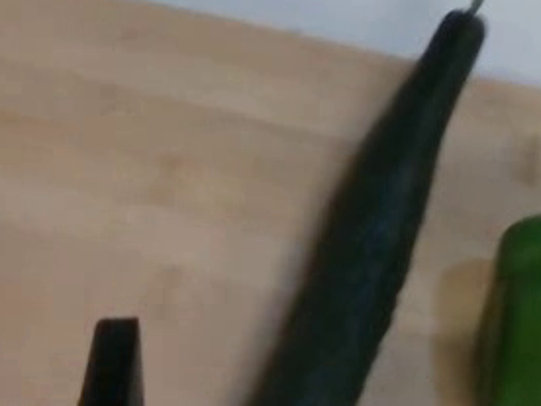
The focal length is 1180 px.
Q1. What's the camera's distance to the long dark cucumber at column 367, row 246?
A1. 44.9 centimeters.

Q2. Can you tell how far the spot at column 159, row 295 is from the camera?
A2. 47.3 centimeters.

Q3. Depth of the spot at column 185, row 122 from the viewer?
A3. 50.3 centimeters.

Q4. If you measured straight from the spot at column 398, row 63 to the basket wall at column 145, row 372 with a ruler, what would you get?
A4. No basket wall in this image.

